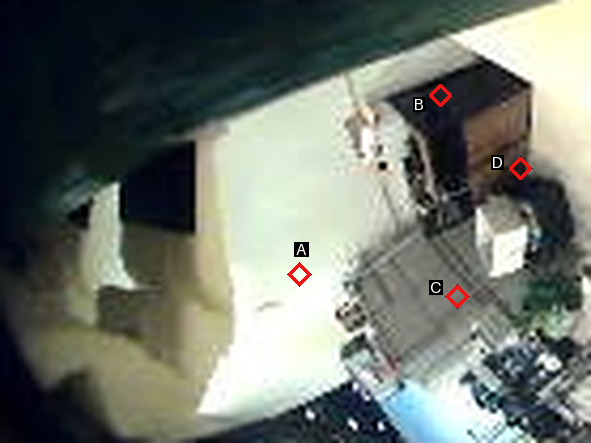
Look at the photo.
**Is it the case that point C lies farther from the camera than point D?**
Yes.

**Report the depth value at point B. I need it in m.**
1.49

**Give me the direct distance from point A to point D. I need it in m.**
1.69

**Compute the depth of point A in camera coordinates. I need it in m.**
2.51

